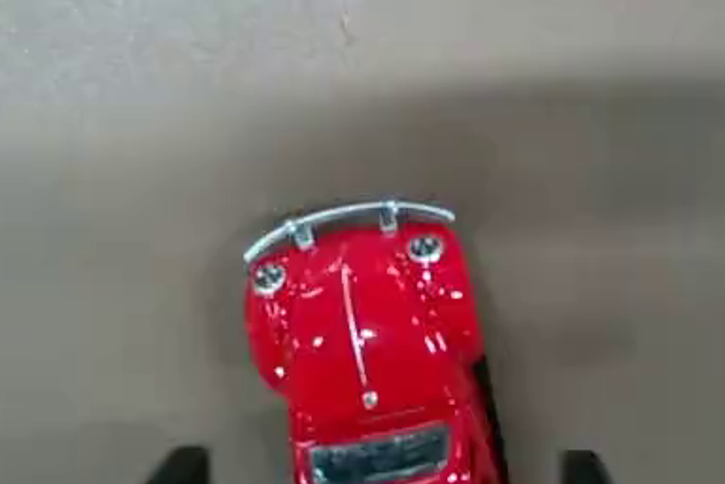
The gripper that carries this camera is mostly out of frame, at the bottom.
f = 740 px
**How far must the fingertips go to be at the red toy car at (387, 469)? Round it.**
3 centimeters

